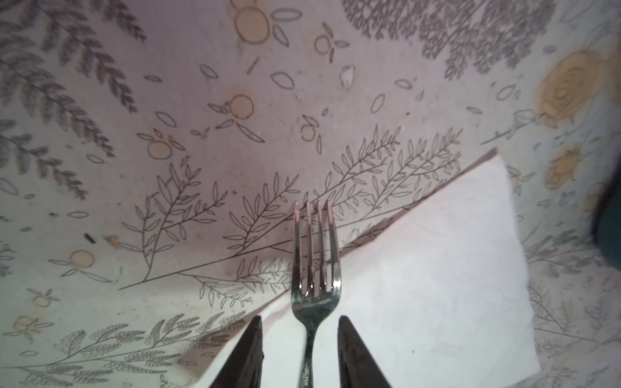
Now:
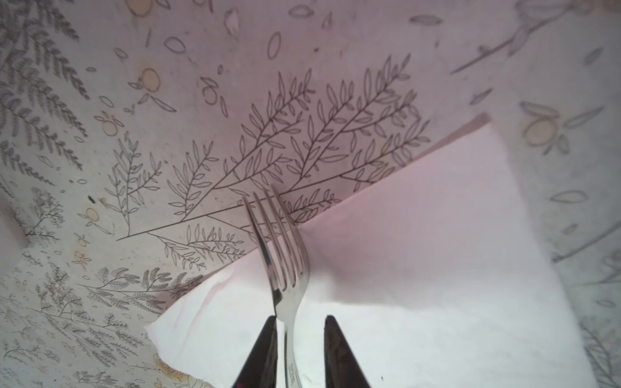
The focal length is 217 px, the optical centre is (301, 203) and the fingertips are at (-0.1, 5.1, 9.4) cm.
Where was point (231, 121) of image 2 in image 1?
[323, 157]
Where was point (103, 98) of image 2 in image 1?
[161, 114]
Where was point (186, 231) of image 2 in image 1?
[238, 265]
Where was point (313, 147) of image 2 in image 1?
[388, 185]
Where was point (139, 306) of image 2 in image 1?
[130, 370]
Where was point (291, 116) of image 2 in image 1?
[377, 160]
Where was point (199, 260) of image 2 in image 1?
[245, 295]
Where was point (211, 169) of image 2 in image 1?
[289, 201]
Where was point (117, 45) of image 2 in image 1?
[206, 62]
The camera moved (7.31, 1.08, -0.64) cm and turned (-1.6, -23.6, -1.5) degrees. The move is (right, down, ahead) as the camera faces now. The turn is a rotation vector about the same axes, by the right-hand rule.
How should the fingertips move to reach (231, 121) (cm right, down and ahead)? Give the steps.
Same point in image 1: (323, 157)
Lens distortion: small
Corrected for the turn = (323, 157) rotated by (1.6, 23.6, 1.5) degrees = (425, 145)
Disparity in x = 425 − 231 = 194 px
Pixels from centre = 425 − 301 = 124 px
Depth = (focal length × move right − pixels from centre × move ahead) ÷ disparity = (217 × 7.31 − 124 × (-0.64)) ÷ 194 = (1586.27 − (-79.36)) ÷ 194 = 1665.63 ÷ 194 = 8.6 cm
Right of the camera ≈ -2.8 cm
Down from the camera ≈ -3.1 cm
Offset = (right, down, depth) − fingertips = (-2.8, -3.1, 8.6) − (-0.1, 5.1, 9.4) = (-2.7, -8.2, -0.8) cm
Would the fingertips close on that exact spot? no
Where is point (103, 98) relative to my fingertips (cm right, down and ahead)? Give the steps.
Same point in image 1: (161, 114)
Lens distortion: small
Corrected for the turn = (161, 114) rotated by (1.6, 23.6, 1.5) degrees = (267, 119)
Disparity in x = 267 − 103 = 164 px
Pixels from centre = 267 − 301 = -34 px
Depth = (focal length × move right − pixels from centre × move ahead) ÷ disparity = (217 × 7.31 − (-34) × (-0.64)) ÷ 164 = (1586.27 − 21.76) ÷ 164 = 1564.51 ÷ 164 = 9.5 cm
Right of the camera ≈ -8.6 cm
Down from the camera ≈ -4.4 cm
Offset = (right, down, depth) − fingertips = (-8.6, -4.4, 9.5) − (-0.1, 5.1, 9.4) = (-8.5, -9.5, 0.1) cm
Would the fingertips close on that exact spot? no
